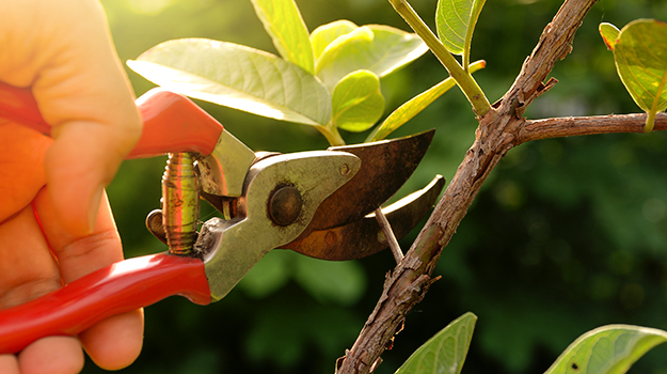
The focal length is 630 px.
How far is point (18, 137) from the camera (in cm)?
20.5
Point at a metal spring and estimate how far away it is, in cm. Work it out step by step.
Pixel: (180, 203)
Edge pixels: (179, 153), (180, 253)
Apparent size = sqrt((180 - 179)^2 + (253 - 153)^2) = 100 px
Real size: about 3.1 cm
Distance from the camera = focal length * real size / apparent size = 630 * 3.1 / 100 = 19.5 cm
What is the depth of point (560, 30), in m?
0.193
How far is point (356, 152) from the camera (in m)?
0.213
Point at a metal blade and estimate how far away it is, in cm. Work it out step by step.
Pixel: (369, 229)
Edge pixels: (286, 248), (444, 184)
Apparent size = sqrt((444 - 286)^2 + (248 - 184)^2) = 170 px
Real size: about 6.2 cm
Distance from the camera = focal length * real size / apparent size = 630 * 6.2 / 170 = 23.0 cm
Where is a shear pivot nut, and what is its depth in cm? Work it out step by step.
Pixel: (285, 205)
Edge pixels: (279, 224), (291, 186)
Apparent size = sqrt((291 - 279)^2 + (224 - 186)^2) = 40 px
Real size: about 1.3 cm
Distance from the camera = focal length * real size / apparent size = 630 * 1.3 / 40 = 20.5 cm
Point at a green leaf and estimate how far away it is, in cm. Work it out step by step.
Pixel: (237, 79)
Edge pixels: (128, 62), (329, 103)
Apparent size = sqrt((329 - 128)^2 + (103 - 62)^2) = 205 px
Real size: about 6.9 cm
Distance from the camera = focal length * real size / apparent size = 630 * 6.9 / 205 = 21.2 cm
